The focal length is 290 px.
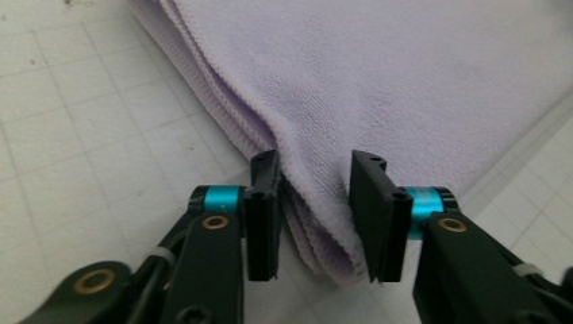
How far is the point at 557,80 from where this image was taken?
198 millimetres

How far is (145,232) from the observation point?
9.6 cm

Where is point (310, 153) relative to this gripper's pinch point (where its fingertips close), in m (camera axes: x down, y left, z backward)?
(-0.010, 0.002, 0.012)

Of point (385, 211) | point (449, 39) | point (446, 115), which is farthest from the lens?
point (449, 39)

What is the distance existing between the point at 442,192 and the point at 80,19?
17.1 centimetres

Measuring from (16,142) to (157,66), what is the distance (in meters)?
0.060

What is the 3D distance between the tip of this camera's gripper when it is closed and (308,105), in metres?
0.030

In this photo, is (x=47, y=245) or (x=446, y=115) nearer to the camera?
(x=47, y=245)

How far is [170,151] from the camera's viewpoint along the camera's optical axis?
113 mm

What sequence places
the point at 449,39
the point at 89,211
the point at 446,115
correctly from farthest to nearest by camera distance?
the point at 449,39
the point at 446,115
the point at 89,211

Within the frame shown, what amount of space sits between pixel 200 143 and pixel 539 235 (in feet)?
0.508

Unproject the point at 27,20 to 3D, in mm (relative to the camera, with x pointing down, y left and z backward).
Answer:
(-64, 117, -132)

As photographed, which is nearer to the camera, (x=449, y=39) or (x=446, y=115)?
(x=446, y=115)

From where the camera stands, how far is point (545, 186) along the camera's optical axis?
0.489 feet

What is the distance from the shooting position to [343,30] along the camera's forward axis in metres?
0.163

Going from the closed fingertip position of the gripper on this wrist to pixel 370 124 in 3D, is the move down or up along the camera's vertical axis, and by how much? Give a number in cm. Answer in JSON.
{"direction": "up", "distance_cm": 2.3}

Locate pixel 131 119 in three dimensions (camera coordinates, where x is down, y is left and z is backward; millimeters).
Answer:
(-17, 62, -117)

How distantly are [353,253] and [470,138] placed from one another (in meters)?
0.102

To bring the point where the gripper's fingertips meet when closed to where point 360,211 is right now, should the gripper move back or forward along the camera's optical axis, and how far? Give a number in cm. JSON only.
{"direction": "back", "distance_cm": 2.8}

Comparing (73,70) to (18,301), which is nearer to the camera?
(18,301)

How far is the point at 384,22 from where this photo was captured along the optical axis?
178 millimetres

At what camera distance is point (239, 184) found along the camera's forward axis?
0.112 metres

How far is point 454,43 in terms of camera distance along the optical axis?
187 mm

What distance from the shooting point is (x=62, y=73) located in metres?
0.121

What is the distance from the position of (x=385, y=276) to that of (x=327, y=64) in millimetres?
102

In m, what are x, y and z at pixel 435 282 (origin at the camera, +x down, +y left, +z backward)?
(0.027, -0.034, -0.066)

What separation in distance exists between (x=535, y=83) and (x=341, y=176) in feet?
0.586
